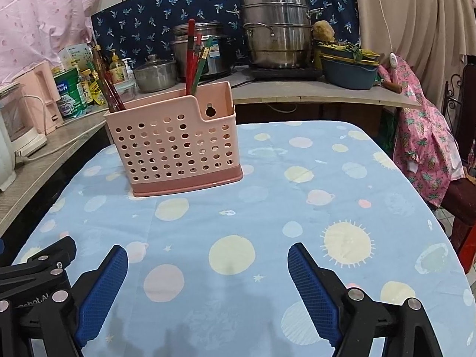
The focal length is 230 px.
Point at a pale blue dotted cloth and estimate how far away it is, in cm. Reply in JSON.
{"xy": [207, 333], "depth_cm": 18.4}
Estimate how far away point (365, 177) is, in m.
0.310
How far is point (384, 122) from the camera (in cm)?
68.9
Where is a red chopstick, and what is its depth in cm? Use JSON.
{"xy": [191, 22], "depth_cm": 21.7}
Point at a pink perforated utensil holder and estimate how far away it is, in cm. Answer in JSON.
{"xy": [176, 142], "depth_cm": 31.9}
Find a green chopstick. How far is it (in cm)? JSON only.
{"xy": [201, 62], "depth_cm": 30.0}
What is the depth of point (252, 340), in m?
0.171
